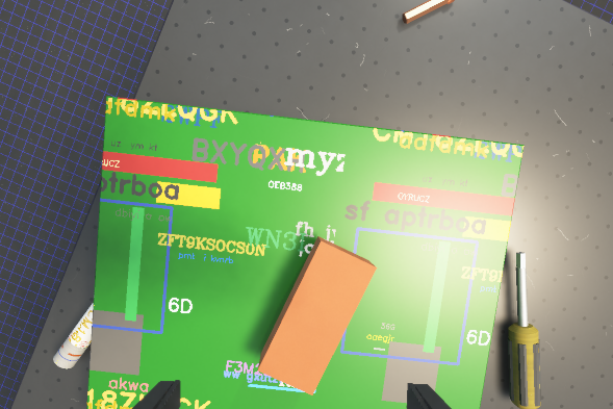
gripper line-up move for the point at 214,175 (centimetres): left by 4, then up by 7
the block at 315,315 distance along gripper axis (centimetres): 8
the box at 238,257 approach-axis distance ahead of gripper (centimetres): 11
